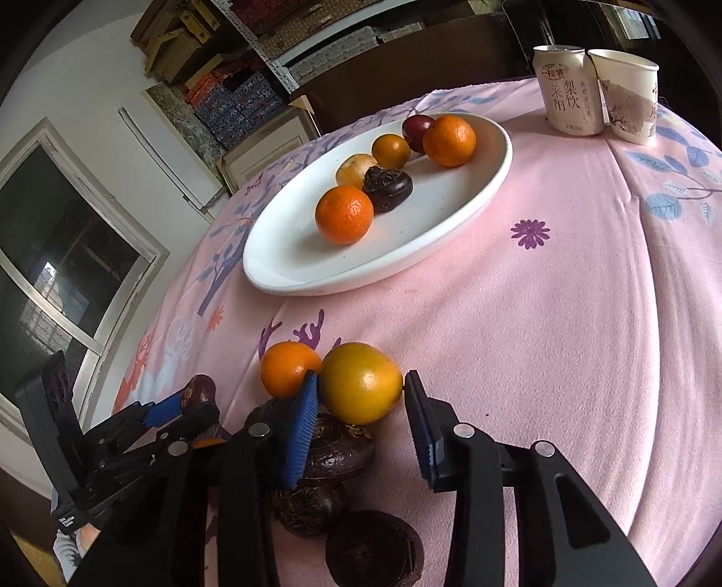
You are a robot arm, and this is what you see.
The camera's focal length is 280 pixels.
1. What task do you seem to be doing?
I seem to be picking up fruit, probably to sort it or move it onto the dish.
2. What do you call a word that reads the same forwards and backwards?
It is called a palindrome.
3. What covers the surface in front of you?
A pink cloth with printed flowers and leafy branches covers it.
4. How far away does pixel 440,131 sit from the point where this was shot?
~186 millimeters
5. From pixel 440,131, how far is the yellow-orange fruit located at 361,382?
~199 millimeters
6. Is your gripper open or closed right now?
My gripper is open, with its jaws spread apart.
